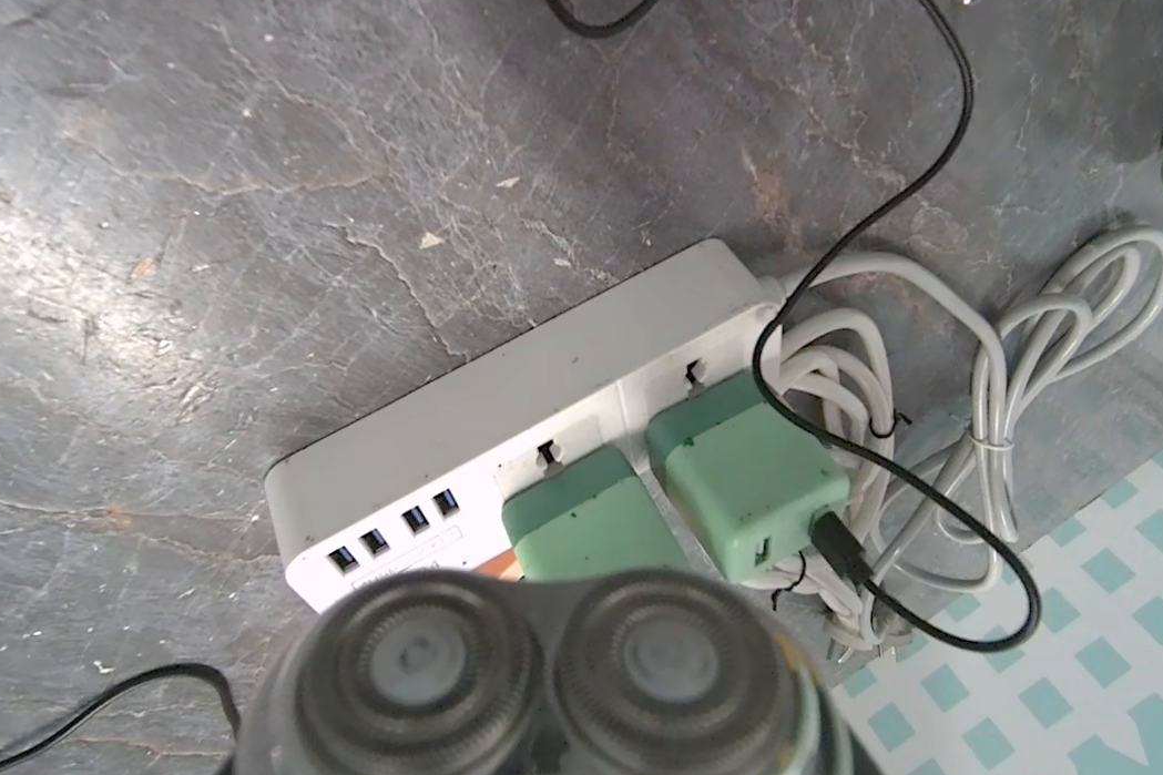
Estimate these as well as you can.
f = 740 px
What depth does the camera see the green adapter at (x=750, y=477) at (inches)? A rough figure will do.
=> Roughly 8 in
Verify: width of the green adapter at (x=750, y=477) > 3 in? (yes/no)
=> No
